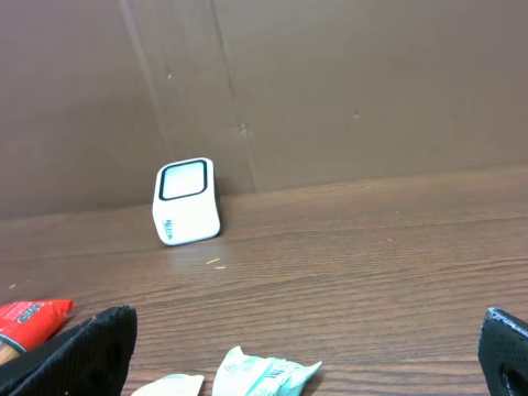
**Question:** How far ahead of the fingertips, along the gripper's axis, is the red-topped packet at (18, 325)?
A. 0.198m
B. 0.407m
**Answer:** A. 0.198m

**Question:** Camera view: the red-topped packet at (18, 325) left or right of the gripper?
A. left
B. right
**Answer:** A. left

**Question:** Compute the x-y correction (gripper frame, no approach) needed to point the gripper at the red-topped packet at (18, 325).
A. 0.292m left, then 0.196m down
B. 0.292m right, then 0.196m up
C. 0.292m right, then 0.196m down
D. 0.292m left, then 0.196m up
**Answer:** A. 0.292m left, then 0.196m down

